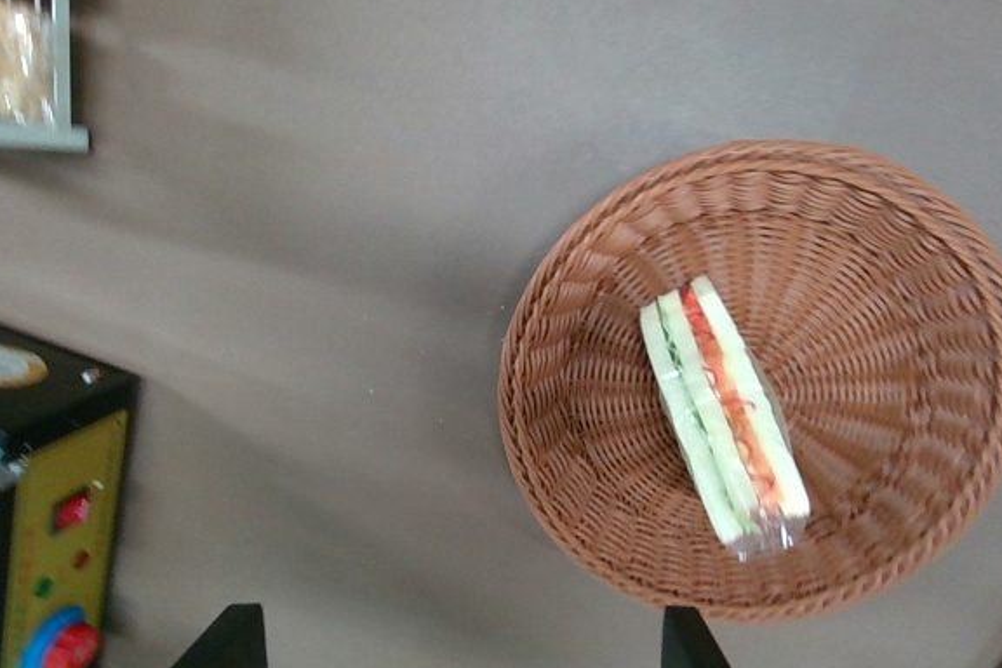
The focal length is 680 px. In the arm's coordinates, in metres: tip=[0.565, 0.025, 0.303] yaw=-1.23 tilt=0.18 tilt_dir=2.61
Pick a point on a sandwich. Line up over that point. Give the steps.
Sandwich: pixel (722, 416)
Spot straight below the gripper: (559, 357)
Gap right in the picture ~ 0.092 m
Gap up in the picture ~ -0.015 m
Picture right, in the arm's axes = (cos(yaw), sin(yaw)) = (cos(-1.23), sin(-1.23)) = (0.334, -0.942)
Picture up, in the arm's axes = (-sin(yaw), cos(yaw)) = (0.942, 0.334)
Move = gap right * picture right + gap up * picture up = 0.092 * (0.334, -0.942) + (-0.015) * (0.942, 0.334) = (0.017, -0.092) m
Goal = tip + move = (0.565, 0.025) + (0.017, -0.092) = (0.582, -0.067) m
Length of the move = sqrt(0.017**2 + (-0.092)**2) = 0.094 m
Lined up already (within 0.02 m)? 0.094 >= 0.02, so no
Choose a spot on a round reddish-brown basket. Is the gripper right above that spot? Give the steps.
Round reddish-brown basket: pixel (931, 320)
Spot straight below the gripper: (559, 357)
Gap right in the picture ~ 0.220 m
Gap up in the picture ~ 0.026 m
Picture right, in the arm's axes = (cos(yaw), sin(yaw)) = (cos(-1.23), sin(-1.23)) = (0.334, -0.942)
Picture up, in the arm's axes = (-sin(yaw), cos(yaw)) = (0.942, 0.334)
Move = gap right * picture right + gap up * picture up = 0.220 * (0.334, -0.942) + 0.026 * (0.942, 0.334) = (0.098, -0.199) m
Goal = tip + move = (0.565, 0.025) + (0.098, -0.199) = (0.663, -0.174) m
Length of the move = sqrt(0.098**2 + (-0.199)**2) = 0.222 m
Lined up (within 0.02 m)? 0.222 >= 0.02, so no
